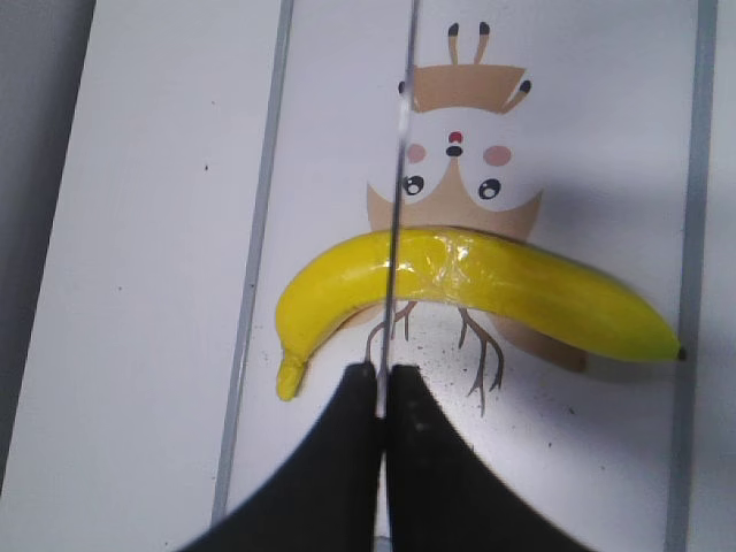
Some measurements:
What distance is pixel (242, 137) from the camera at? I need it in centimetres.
33.0 cm
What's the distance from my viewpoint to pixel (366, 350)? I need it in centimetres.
28.9 cm
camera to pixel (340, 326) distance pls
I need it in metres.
0.294 m
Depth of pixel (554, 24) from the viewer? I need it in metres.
0.279 m
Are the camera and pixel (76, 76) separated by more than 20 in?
no
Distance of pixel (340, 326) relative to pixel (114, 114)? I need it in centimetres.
20.5 cm
